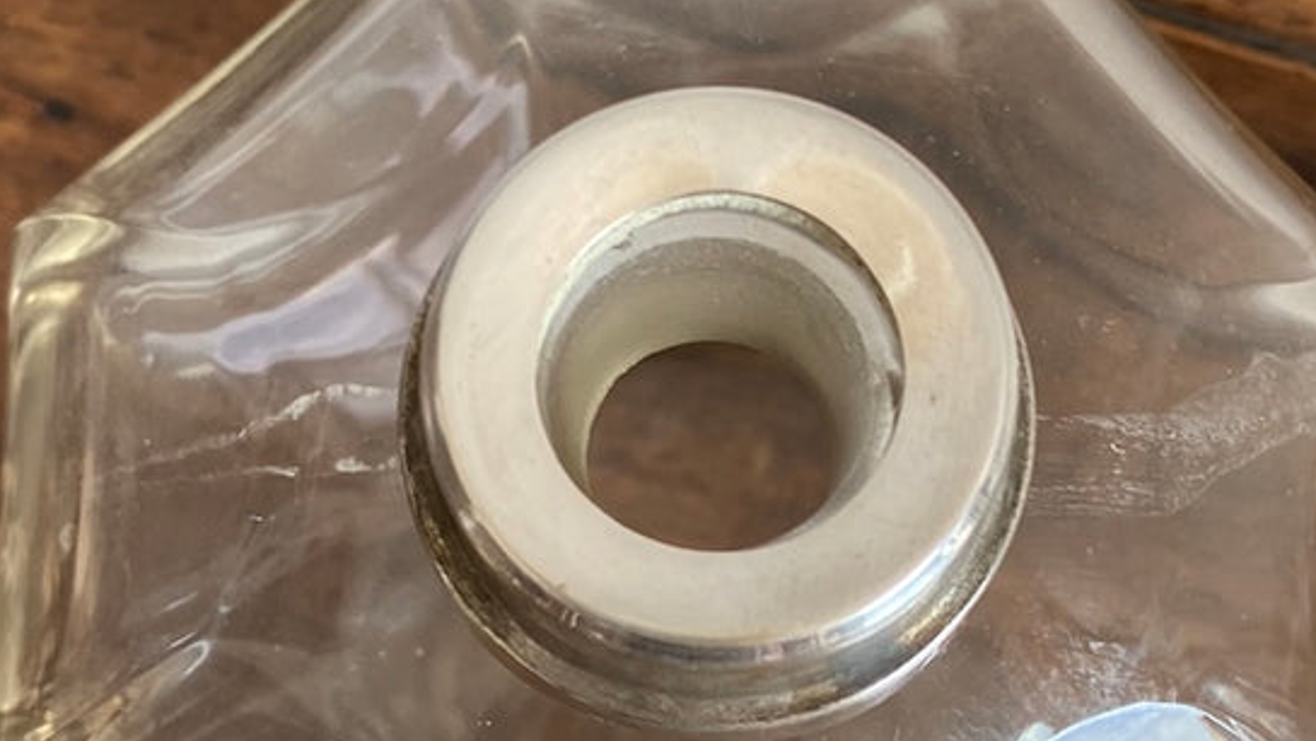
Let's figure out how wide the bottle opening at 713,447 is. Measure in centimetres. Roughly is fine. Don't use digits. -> two centimetres
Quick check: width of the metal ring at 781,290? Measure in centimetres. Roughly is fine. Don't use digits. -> four centimetres
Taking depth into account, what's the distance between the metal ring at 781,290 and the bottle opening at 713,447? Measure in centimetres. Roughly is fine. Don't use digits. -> seven centimetres
